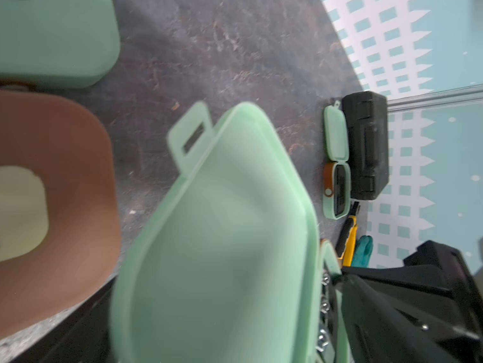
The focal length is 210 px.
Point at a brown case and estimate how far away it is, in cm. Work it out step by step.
Location: (26, 129)
Opposite edges: (23, 93), (23, 328)
Span in pixels = 328 - 93 = 235 px
Actual span ≈ 10.4 cm
Distance from the camera = focal length × actual span / span in pixels = 210 × 10.4 / 235 = 9.3 cm
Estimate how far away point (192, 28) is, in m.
0.20
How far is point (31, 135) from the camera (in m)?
0.10
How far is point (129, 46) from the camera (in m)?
0.16
